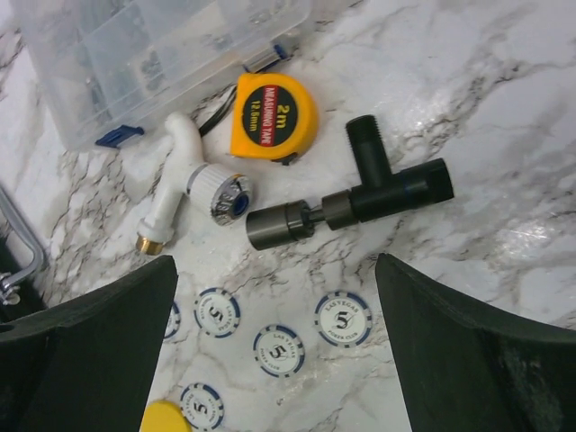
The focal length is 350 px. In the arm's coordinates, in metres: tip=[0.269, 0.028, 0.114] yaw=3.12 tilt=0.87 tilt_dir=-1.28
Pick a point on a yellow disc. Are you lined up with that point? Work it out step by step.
Yellow disc: pixel (163, 416)
Spot straight below the gripper: (331, 238)
Error right in the image ≈ -0.147 m
Error up in the image ≈ -0.158 m
Image right, in the arm's axes = (cos(yaw), sin(yaw)) = (cos(3.12), sin(3.12)) = (-1.000, 0.022)
Image up, in the arm's axes = (-sin(yaw), cos(yaw)) = (-0.022, -1.000)
Move = error right * image right + error up * image up = -0.147 * (-1.000, 0.022) + (-0.158) * (-0.022, -1.000) = (0.150, 0.155) m
New position = tip + move = (0.269, 0.028) + (0.150, 0.155) = (0.419, 0.183) m
Distance to move = sqrt(0.150^2 + 0.155^2) = 0.216 m
Lined up (within 0.02 m)? 0.216 >= 0.02, so no
